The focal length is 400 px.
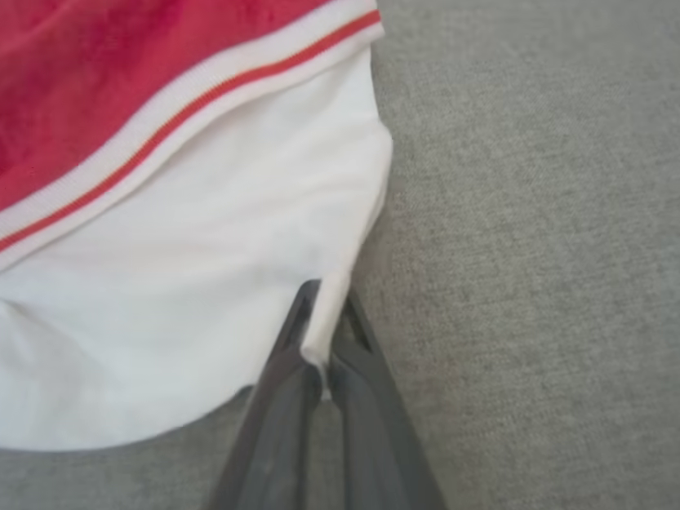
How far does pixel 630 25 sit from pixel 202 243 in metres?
0.177

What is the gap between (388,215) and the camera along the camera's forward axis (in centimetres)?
12.2

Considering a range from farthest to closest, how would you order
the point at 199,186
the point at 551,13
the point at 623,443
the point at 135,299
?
the point at 551,13 > the point at 199,186 > the point at 135,299 > the point at 623,443

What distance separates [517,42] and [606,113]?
4.5 centimetres

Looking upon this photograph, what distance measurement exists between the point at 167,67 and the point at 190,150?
0.027 meters

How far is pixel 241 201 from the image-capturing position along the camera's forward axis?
0.127 m

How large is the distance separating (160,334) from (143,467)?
3.4cm

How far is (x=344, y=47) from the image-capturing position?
0.446ft

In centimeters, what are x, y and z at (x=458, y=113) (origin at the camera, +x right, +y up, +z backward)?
(4.0, 4.8, -14.0)

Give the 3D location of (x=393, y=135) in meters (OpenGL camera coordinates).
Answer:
(0.018, 0.040, -0.137)

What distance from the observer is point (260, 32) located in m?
0.133

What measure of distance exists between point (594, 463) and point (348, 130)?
11.3 centimetres

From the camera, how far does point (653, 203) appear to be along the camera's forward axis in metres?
0.115

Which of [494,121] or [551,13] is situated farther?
[551,13]

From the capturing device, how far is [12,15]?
131 mm

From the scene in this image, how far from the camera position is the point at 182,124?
13.1 centimetres

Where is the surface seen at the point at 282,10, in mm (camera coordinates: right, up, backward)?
(-18, 78, -132)

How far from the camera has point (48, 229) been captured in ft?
0.405

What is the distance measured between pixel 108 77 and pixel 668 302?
0.575 feet

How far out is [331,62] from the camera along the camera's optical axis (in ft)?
0.445

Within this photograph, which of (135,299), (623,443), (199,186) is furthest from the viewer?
(199,186)

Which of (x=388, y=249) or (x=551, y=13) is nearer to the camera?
(x=388, y=249)

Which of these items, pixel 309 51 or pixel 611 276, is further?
pixel 309 51
